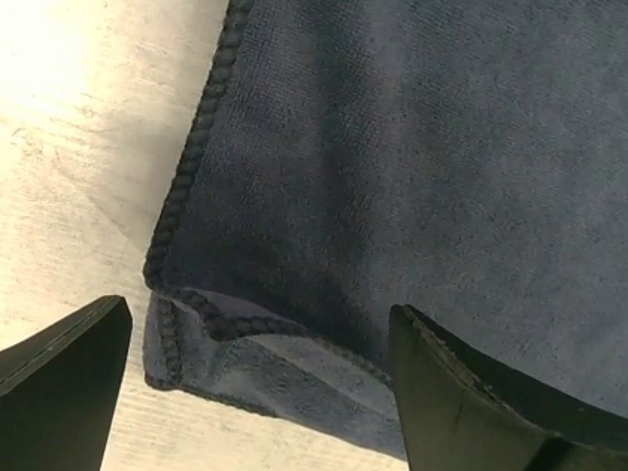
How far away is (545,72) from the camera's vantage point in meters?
0.170

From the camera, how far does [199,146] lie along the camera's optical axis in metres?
0.164

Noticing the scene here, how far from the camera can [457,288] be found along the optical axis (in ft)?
0.658

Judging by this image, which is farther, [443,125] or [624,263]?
[624,263]

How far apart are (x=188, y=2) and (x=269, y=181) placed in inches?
2.10

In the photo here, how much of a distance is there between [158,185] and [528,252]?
0.121 m

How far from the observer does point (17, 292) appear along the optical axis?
18.1cm

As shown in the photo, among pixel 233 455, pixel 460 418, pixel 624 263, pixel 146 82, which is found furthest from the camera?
pixel 233 455

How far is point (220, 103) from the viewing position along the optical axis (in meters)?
0.160

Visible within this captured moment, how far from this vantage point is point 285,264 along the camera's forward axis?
0.611ft

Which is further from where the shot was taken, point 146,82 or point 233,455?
point 233,455

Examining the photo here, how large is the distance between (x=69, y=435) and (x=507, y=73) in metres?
0.144

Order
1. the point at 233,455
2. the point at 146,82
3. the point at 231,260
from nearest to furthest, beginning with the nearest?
the point at 146,82 → the point at 231,260 → the point at 233,455

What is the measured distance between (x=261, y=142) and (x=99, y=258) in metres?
0.063

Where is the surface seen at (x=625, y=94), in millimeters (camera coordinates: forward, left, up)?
(177, -91, 41)

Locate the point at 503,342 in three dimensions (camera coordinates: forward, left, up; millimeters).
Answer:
(214, -68, -38)

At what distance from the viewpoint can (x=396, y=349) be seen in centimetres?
13.9

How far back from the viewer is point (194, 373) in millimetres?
197

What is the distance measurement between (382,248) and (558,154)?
2.37 inches

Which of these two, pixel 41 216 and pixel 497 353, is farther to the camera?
pixel 497 353

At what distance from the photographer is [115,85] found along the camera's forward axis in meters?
0.156

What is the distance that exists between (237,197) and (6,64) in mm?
71

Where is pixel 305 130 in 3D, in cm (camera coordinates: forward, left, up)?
(16.7, 0.3, 3.0)
